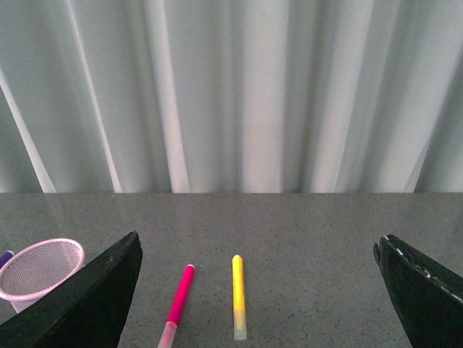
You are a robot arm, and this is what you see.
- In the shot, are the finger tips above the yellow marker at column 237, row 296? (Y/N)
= Y
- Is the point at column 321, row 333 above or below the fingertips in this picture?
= below
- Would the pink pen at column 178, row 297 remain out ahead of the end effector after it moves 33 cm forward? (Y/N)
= N
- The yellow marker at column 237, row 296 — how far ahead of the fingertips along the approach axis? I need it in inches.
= 7.3
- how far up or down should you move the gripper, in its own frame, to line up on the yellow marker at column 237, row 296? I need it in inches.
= down: 10.6
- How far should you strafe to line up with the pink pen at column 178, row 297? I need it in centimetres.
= left: 8.2
